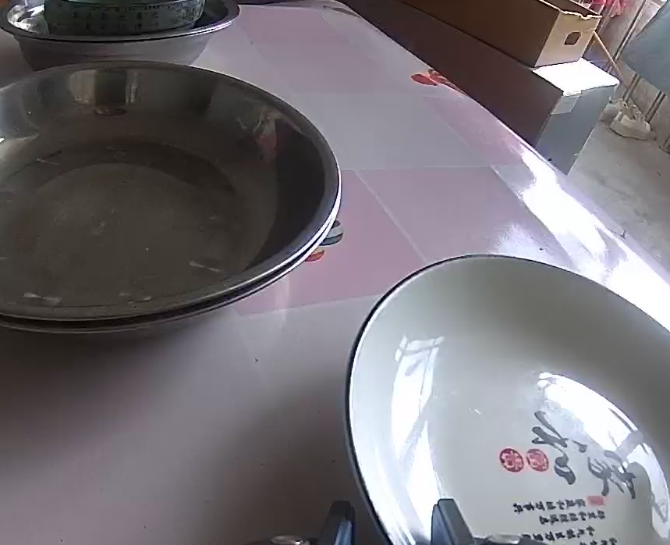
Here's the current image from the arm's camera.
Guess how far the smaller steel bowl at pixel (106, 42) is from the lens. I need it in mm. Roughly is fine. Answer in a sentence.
The picture puts the smaller steel bowl at pixel (106, 42) at a depth of 305 mm.
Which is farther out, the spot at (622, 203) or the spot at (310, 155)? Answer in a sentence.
Out of the spot at (622, 203) and the spot at (310, 155), the one further from the camera is the spot at (622, 203).
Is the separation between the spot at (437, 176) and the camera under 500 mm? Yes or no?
Yes.
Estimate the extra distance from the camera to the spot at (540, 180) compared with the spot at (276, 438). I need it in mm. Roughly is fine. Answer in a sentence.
The extra depth of the spot at (540, 180) over the spot at (276, 438) is 203 mm.
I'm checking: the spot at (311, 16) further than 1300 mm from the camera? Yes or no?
No.
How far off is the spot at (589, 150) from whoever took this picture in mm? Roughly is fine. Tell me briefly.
The spot at (589, 150) sits 1914 mm from the camera.
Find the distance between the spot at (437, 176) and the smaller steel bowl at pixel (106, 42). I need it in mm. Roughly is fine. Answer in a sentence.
The smaller steel bowl at pixel (106, 42) lies at a distance from the spot at (437, 176) of about 216 mm.
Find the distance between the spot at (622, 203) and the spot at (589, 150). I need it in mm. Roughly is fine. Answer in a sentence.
The distance separating the spot at (622, 203) and the spot at (589, 150) is roughly 339 mm.
